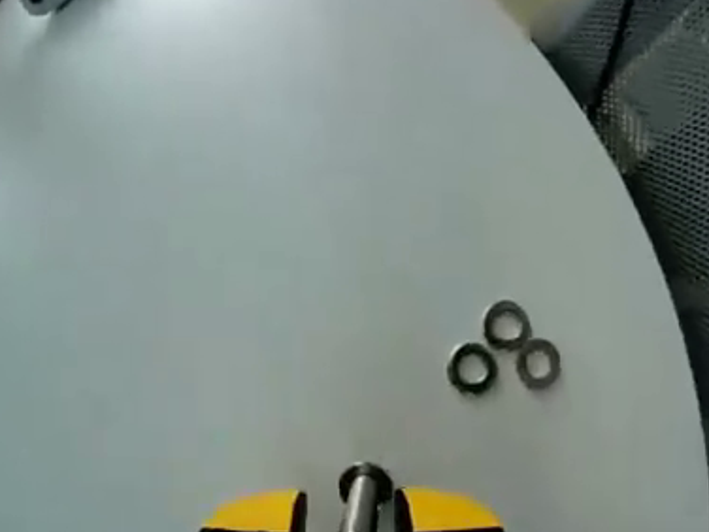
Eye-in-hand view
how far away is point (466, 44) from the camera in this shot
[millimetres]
182 millimetres

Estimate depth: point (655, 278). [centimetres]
14.3 centimetres

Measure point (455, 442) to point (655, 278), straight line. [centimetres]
11.7 centimetres

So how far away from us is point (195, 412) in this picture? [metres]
0.145 metres

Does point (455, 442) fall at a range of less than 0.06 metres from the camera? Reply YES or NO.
NO

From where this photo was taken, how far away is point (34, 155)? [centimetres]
19.2 centimetres

